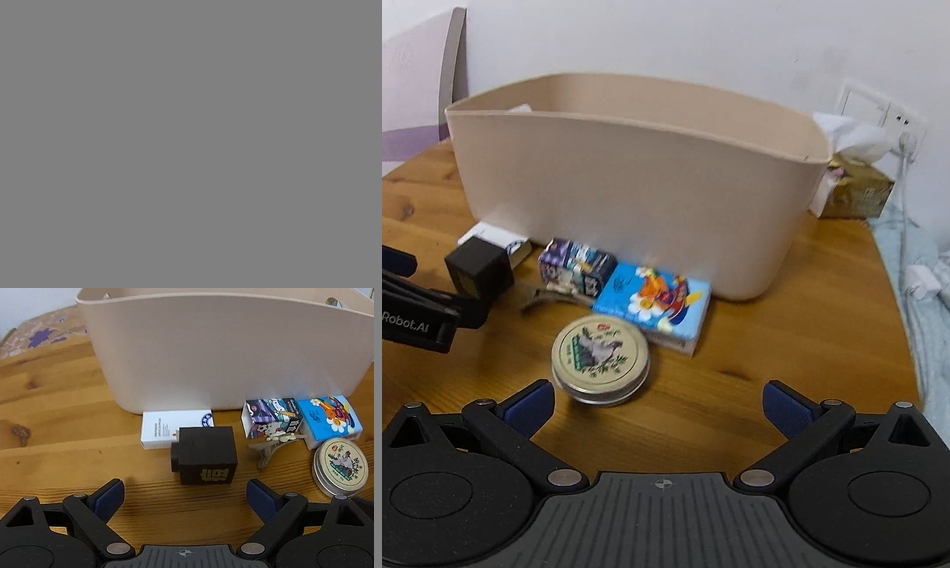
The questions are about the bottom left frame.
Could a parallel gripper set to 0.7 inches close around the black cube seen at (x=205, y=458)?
no
